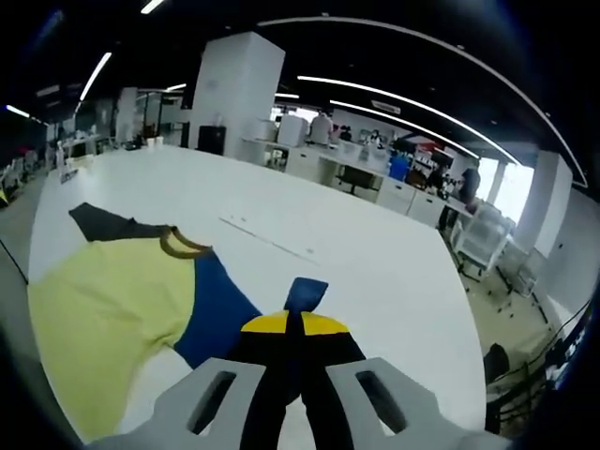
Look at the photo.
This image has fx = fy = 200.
the surface at (463,266) depth value - 161.1cm
lens-to-surface at (247,172) distance - 94.0cm
the surface at (463,266) ↔ the surface at (257,322) distance - 247.4cm
range to the surface at (415,221) - 82.8cm
the surface at (257,322) vs the surface at (232,256) closest - The surface at (257,322)
the surface at (137,230) depth estimate - 37.1cm
straight-line distance the surface at (376,278) to the surface at (247,172) - 77.7cm
